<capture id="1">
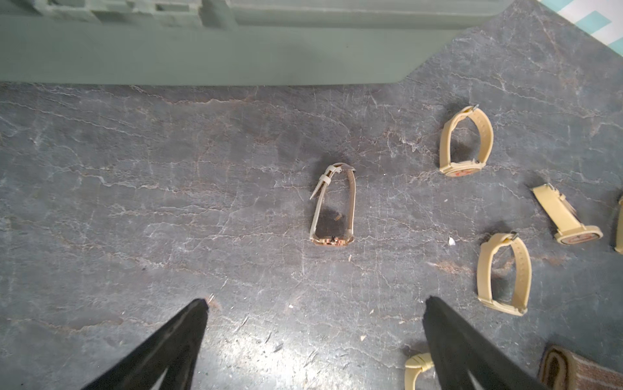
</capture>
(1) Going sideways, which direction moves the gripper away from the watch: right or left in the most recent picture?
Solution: left
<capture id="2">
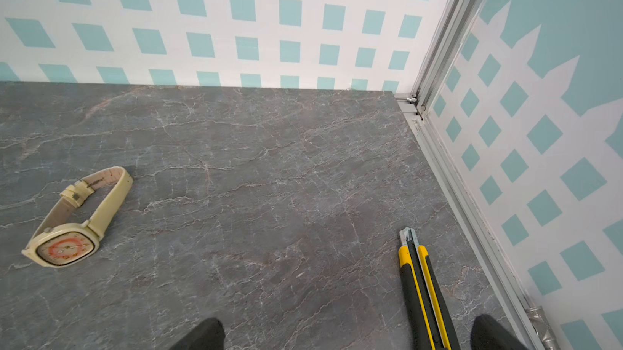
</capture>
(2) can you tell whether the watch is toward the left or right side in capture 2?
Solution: left
